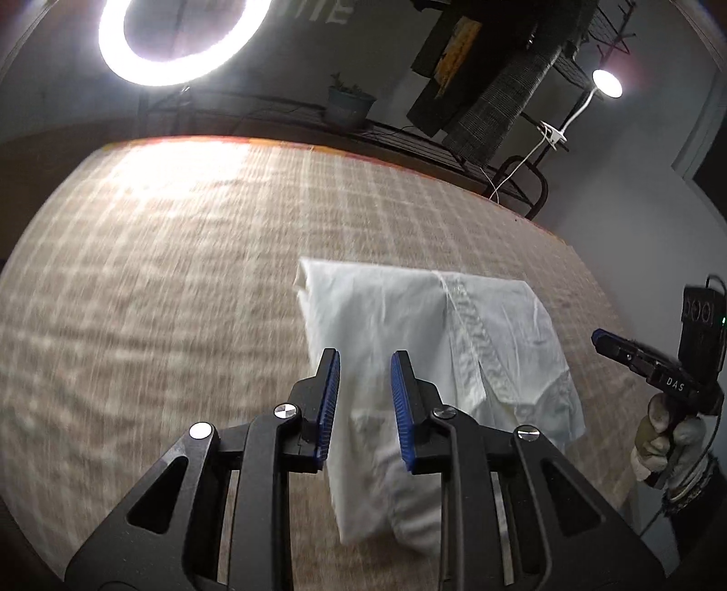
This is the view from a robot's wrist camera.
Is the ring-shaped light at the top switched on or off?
The ring-shaped light is switched on.
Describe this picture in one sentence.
A gripper's jaws point towards a white garment lying on a checked cover, with a ring light, a potted plant and hanging clothes behind it and a gloved hand holding another gripper device at the right.
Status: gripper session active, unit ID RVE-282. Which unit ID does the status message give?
The unit ID is RVE-282.
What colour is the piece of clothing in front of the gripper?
White
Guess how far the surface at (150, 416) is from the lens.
14.1 cm.
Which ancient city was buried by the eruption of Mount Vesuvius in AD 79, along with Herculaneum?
Pompeii
